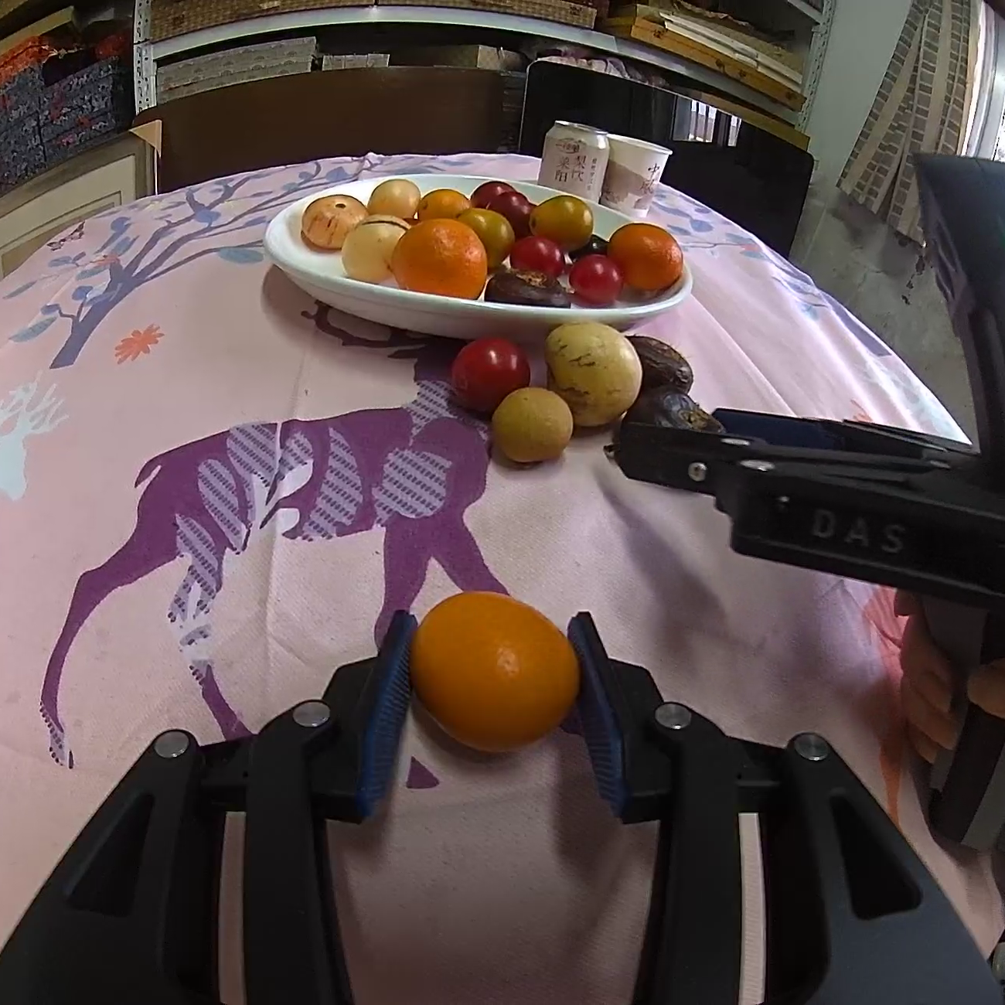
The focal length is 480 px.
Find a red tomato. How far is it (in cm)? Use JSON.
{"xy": [491, 368], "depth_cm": 16.9}
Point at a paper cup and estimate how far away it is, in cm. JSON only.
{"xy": [637, 161], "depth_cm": 36.5}
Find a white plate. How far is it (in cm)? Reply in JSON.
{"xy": [332, 281], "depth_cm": 17.3}
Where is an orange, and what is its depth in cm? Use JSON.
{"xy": [495, 671], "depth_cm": 9.5}
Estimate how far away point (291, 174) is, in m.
0.404
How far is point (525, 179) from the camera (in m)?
0.450
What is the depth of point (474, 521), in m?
0.156
